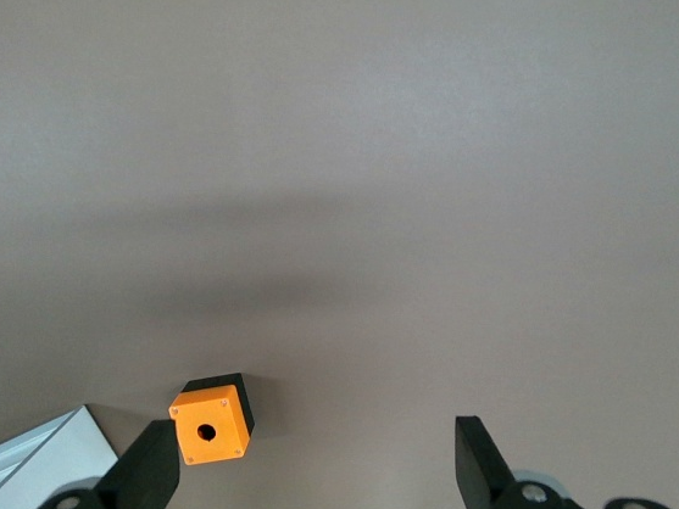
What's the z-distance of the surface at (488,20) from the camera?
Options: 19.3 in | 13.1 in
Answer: 19.3 in
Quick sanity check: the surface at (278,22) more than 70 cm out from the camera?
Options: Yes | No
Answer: No
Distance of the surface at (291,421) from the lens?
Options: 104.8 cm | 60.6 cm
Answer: 60.6 cm
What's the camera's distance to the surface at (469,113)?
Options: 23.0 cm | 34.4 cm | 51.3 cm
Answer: 51.3 cm
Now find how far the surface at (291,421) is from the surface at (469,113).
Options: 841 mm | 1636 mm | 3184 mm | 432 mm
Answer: 432 mm
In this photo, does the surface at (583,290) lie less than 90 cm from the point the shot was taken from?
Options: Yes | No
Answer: Yes
